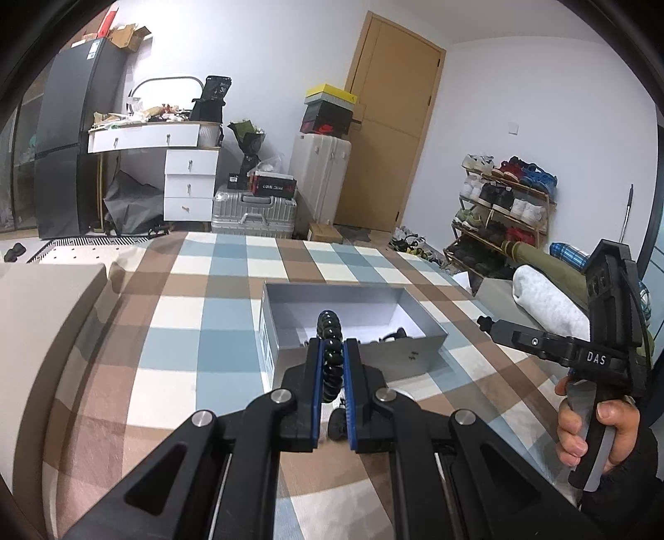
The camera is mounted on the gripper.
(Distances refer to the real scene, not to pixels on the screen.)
[INFO] the spot at (x=257, y=148) to the spot at (x=496, y=197) dist: 63.0 inches.
[INFO] the spot at (x=294, y=344) depth: 11.0 inches.
[INFO] the spot at (x=338, y=358) to the spot at (x=515, y=109) dist: 86.4 inches.
